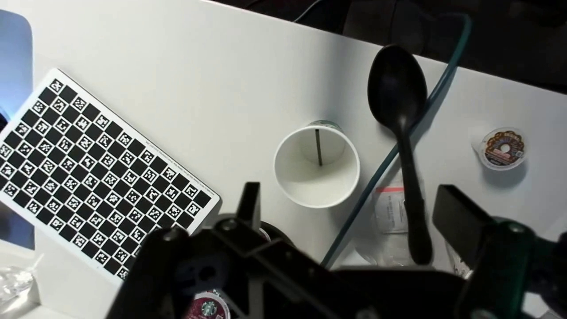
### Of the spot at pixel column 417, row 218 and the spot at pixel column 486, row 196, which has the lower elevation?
The spot at pixel column 486, row 196 is lower.

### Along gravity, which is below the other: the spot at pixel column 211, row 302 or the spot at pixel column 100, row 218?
The spot at pixel column 100, row 218 is lower.

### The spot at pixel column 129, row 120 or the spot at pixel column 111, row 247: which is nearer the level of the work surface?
It's the spot at pixel column 129, row 120.

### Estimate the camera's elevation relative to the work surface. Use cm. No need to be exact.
The camera is at 42 centimetres.

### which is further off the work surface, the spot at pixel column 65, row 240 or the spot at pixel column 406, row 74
It's the spot at pixel column 65, row 240.

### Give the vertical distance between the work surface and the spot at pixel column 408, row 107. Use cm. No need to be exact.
Its height is 3 centimetres.

